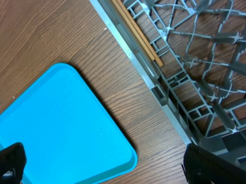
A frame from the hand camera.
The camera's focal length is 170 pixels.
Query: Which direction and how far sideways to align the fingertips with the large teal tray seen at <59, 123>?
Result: Left 12 cm.
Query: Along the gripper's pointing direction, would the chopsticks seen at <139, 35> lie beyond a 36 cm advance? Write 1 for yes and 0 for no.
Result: 0
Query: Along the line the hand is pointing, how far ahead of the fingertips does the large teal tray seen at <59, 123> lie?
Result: 29 cm.
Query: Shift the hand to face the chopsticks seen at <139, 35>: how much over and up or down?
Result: Right 6 cm; up 4 cm.
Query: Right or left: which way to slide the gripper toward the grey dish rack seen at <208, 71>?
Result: Right.
